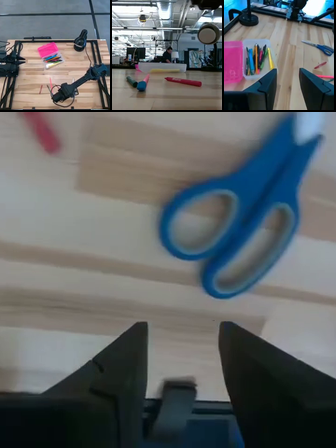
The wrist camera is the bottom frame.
How far into the scene is the surface at (235, 136), counting from the camera?
Options: 1.605 m | 0.156 m | 0.738 m | 0.339 m
Answer: 0.156 m
How far apart are the blue-handled scissors @ (239, 223) and the surface at (7, 301) in real space, point to point?
Options: 0.031 m | 0.066 m | 0.293 m | 0.139 m
Answer: 0.139 m
Quick one: the surface at (242, 373) or the surface at (216, 144), which is farther out from the camera?
Options: the surface at (242, 373) | the surface at (216, 144)
Answer: the surface at (216, 144)
Along the viewing direction, how far away is the surface at (58, 362)?
Options: 0.040 m | 0.197 m | 0.116 m | 0.068 m
Answer: 0.197 m
